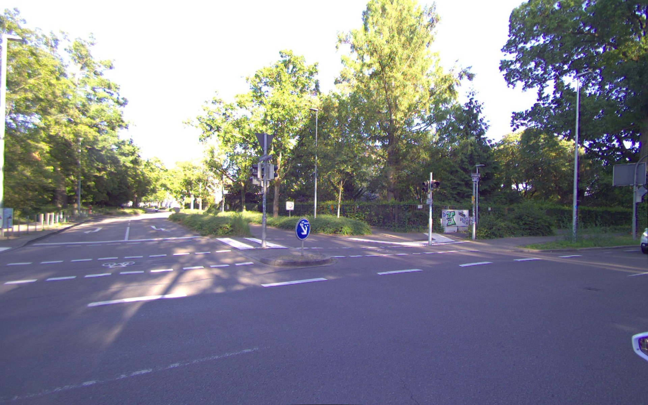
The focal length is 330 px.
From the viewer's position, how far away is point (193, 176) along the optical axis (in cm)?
6634

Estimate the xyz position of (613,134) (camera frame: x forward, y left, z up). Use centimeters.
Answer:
(2505, -2164, 507)

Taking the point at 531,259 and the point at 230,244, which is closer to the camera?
the point at 531,259

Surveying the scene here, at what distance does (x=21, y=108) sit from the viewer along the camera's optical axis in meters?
19.4

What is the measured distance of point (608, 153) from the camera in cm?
2656

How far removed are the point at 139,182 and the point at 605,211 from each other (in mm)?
75677

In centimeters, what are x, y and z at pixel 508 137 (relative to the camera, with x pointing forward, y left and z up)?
(4205, -2304, 817)

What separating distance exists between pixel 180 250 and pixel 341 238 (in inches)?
330

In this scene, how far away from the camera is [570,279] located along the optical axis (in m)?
7.41

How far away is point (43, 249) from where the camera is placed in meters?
11.1

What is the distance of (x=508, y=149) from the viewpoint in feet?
148

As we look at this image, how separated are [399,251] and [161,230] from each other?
13276mm

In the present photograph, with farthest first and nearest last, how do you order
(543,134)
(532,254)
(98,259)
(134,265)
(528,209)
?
(543,134) > (528,209) > (532,254) > (98,259) > (134,265)

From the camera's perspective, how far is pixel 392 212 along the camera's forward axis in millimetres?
23664

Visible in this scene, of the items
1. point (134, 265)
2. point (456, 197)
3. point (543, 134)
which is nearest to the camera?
point (134, 265)

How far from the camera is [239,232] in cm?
1670

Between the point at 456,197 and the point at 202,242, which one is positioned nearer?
the point at 202,242

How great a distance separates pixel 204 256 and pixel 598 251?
15.3 meters

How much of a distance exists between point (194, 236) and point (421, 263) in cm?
1066

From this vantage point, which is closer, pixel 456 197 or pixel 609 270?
pixel 609 270

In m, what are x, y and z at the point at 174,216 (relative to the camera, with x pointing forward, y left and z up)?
(30.16, 13.78, -0.97)

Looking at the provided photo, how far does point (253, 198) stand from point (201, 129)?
30777mm

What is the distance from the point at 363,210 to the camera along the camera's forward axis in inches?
1033
